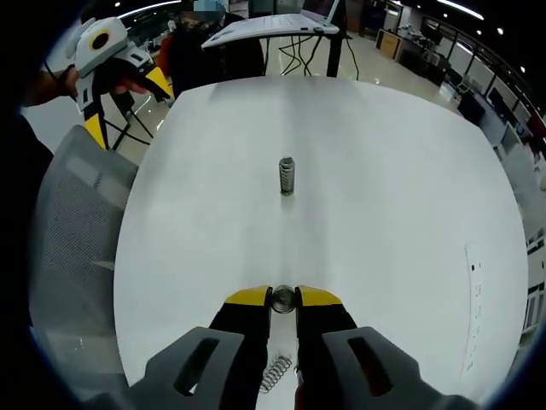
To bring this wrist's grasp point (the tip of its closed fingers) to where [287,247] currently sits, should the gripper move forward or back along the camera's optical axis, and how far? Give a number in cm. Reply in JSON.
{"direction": "forward", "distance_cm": 6.8}

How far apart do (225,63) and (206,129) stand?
2.290 ft

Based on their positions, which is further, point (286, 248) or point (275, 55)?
point (275, 55)

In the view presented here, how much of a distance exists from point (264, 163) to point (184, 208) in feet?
0.408

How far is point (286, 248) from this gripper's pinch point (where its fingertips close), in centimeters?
7.0

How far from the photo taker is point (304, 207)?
212 millimetres

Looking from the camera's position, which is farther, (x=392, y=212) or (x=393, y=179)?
(x=393, y=179)

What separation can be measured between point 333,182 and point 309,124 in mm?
118

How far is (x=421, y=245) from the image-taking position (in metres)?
0.185

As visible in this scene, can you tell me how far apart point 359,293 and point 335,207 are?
0.343 feet

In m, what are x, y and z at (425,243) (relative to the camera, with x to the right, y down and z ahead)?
(0.200, 0.047, 0.186)

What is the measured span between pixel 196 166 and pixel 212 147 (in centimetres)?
4.1

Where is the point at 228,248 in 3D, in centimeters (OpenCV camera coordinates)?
(-5.8, 4.5, 19.3)

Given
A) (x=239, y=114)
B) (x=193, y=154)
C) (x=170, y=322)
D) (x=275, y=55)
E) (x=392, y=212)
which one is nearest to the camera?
(x=170, y=322)

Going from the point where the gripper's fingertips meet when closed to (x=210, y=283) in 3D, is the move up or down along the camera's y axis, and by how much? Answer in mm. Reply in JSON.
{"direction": "down", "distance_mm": 20}

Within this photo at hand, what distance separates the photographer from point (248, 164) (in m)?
0.241

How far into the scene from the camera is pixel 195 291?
0.172 m

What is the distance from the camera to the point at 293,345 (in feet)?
0.484

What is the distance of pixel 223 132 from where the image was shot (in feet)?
0.893

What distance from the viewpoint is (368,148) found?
25.3 cm

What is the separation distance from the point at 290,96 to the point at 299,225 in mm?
270

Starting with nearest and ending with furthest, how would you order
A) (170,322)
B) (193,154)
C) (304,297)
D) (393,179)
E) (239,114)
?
(304,297)
(170,322)
(393,179)
(193,154)
(239,114)

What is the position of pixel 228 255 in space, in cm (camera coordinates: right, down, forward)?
(-5.7, 5.2, 19.0)

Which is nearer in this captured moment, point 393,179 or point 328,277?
point 328,277

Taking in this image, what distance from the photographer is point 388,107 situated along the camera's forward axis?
31.2 cm

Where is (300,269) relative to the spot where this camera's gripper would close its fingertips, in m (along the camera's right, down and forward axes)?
(0.018, 0.002, 0.057)

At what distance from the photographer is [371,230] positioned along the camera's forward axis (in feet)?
0.649
